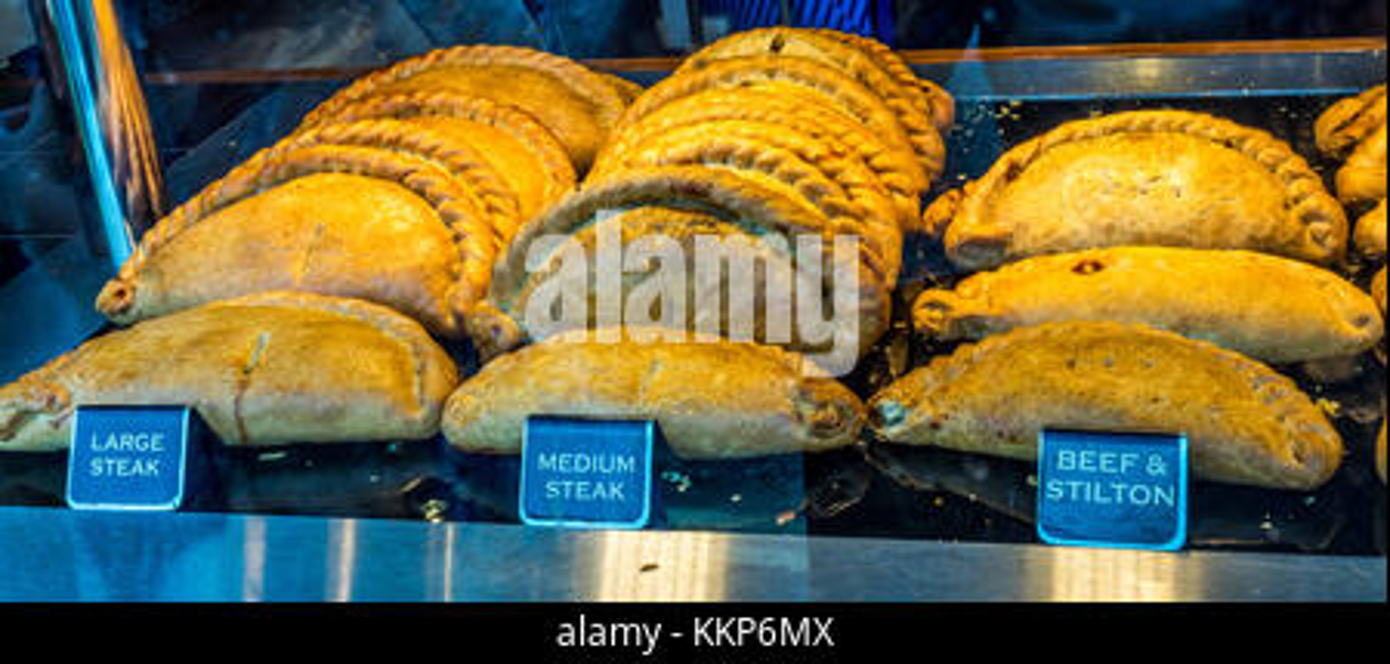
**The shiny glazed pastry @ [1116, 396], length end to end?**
About 19.5 centimetres

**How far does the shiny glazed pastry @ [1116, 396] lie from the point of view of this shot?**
About 80.8 centimetres

